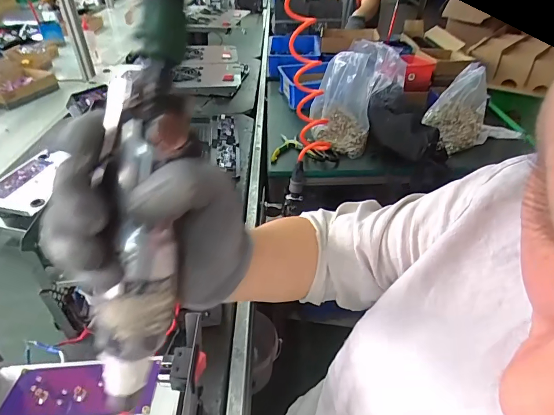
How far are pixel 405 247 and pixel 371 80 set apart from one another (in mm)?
868

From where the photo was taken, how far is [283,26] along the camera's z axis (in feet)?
5.623

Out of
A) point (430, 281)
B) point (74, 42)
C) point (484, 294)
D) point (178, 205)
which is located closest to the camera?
point (178, 205)

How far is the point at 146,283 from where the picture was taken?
192 mm

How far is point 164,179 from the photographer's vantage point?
17.5 cm

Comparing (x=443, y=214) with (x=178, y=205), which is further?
(x=443, y=214)

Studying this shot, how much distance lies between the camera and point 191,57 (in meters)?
0.847

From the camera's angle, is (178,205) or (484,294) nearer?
(178,205)

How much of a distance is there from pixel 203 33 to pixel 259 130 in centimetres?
33.5

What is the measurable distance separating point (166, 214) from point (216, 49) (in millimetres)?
810

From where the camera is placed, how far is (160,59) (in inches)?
7.19

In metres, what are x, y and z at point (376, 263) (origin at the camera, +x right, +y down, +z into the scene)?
(0.090, 0.050, 0.334)

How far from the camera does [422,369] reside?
0.925ft

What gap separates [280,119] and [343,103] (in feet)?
0.730

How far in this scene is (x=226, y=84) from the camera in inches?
28.95

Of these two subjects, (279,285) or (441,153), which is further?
(441,153)

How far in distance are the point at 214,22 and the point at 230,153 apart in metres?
0.460

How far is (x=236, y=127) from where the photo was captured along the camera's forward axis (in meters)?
1.036

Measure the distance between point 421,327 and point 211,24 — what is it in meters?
1.062

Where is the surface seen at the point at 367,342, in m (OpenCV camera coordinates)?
(0.079, 0.118, 0.324)

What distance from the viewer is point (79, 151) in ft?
0.551

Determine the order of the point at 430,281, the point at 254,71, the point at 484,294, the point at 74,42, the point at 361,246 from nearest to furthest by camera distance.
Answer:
the point at 484,294, the point at 430,281, the point at 361,246, the point at 74,42, the point at 254,71

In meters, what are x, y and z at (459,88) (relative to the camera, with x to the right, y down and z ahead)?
(0.447, -0.290, 0.910)
